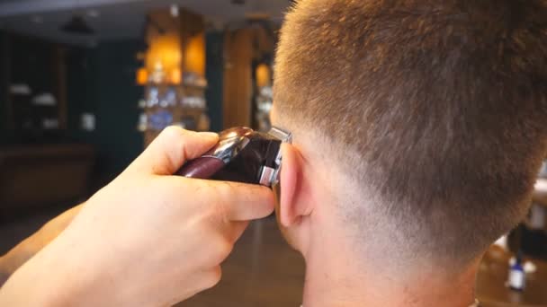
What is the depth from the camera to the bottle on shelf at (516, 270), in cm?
74.3
